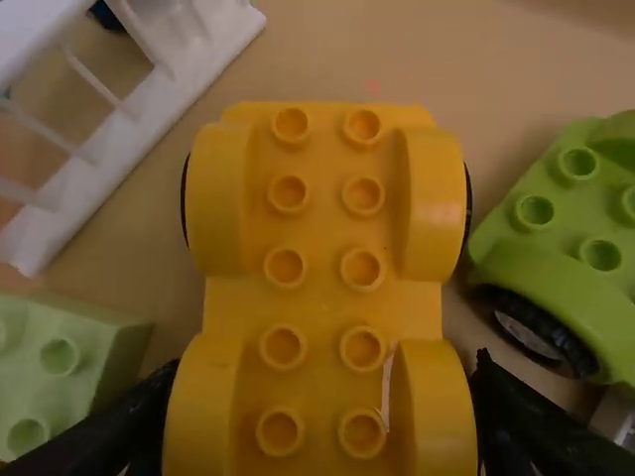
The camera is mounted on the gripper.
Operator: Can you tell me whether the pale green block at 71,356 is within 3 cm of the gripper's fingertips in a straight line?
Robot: nope
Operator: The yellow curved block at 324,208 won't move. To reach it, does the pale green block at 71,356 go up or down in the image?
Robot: up
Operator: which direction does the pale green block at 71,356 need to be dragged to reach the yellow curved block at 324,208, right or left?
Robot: right
